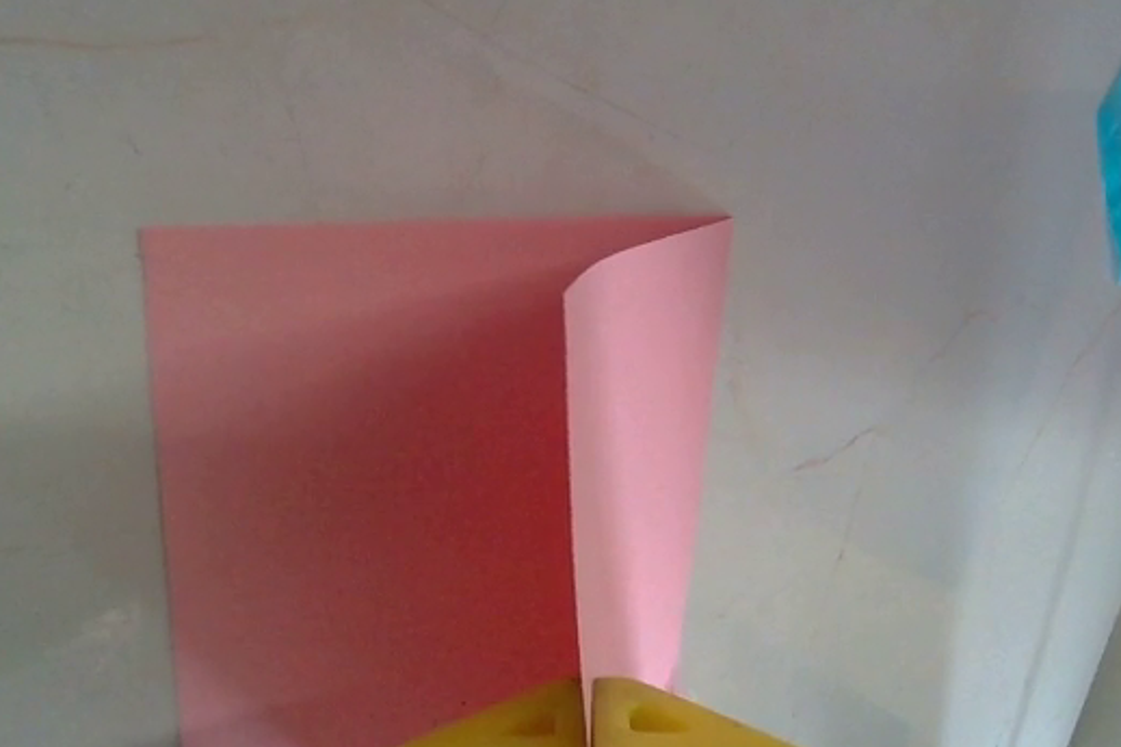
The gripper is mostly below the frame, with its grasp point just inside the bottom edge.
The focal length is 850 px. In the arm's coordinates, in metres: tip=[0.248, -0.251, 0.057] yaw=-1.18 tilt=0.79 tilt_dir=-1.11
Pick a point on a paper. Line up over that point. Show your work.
Paper: at (377, 395)
Spot straight below the gripper: (391, 581)
Offset right in the picture ≈ 0.001 m
Offset up in the picture ≈ 0.029 m
Picture right, in the arm's axes = (cos(yaw), sin(yaw)) = (cos(-1.18), sin(-1.18)) = (0.381, -0.925)
Picture up, in the arm's axes = (-sin(yaw), cos(yaw)) = (0.925, 0.381)
Move = offset right · picture right + offset up · picture up = 0.001 · (0.381, -0.925) + 0.029 · (0.925, 0.381) = (0.027, 0.010) m
Goal = tip + move = (0.248, -0.251) + (0.027, 0.010) = (0.275, -0.241) m
Length of the move = √(0.027² + 0.010²) = 0.029 m
Lined up to begin with (within 0.02 m)? 0.029 ≥ 0.02, so no
